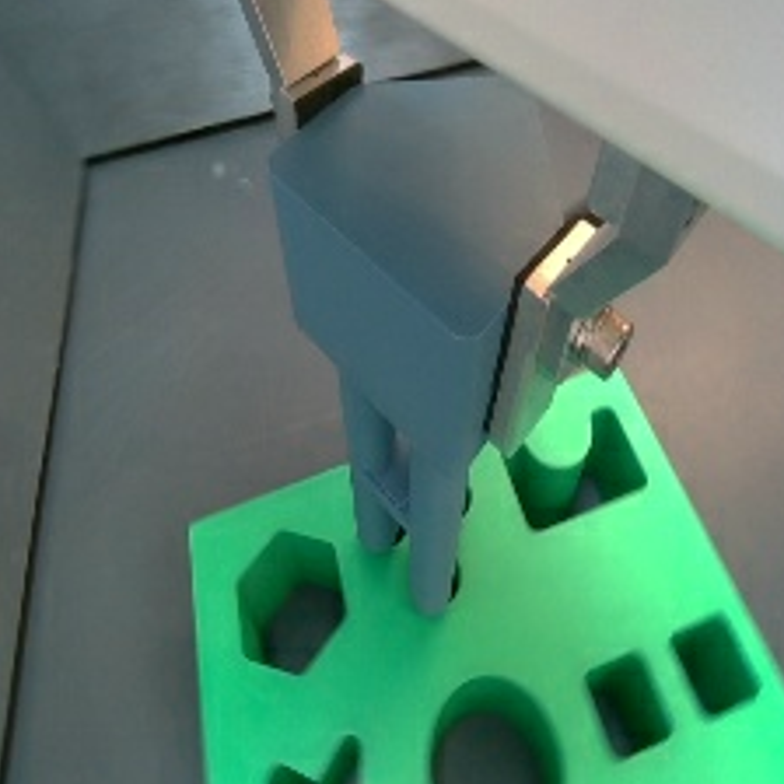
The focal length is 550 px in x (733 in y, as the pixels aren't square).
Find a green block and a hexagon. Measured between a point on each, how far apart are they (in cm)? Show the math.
Green block: pixel (659, 729), depth ≈ 22.3 cm
Hexagon: pixel (292, 600), depth ≈ 29.7 cm
Offset in the image plane ≈ 16.4 cm
Depth offset = 29.7 - 22.3 = 7.4 cm
Total distance = √(offset in the image plane² + depth offset²) = √(16.4² + 7.4²) = 18.0 cm
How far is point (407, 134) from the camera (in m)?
0.143
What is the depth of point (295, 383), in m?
0.363
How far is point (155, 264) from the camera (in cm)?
42.4
